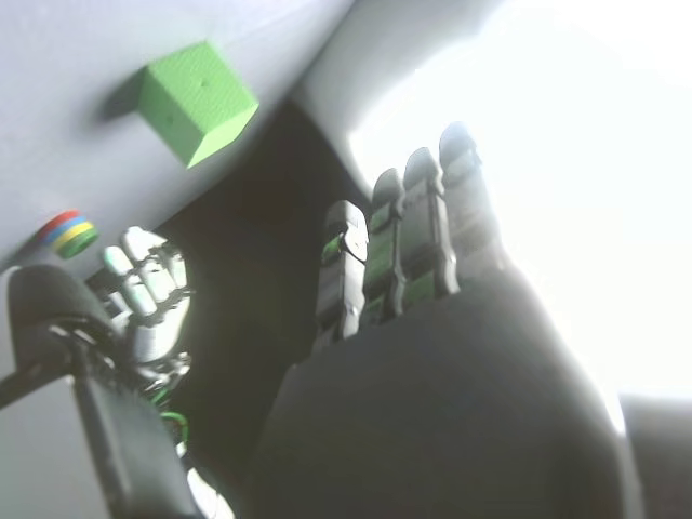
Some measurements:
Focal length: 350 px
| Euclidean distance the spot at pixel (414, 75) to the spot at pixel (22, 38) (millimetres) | 433 |
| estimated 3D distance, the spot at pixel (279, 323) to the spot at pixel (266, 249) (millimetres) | 201 |
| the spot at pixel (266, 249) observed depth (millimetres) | 943 |
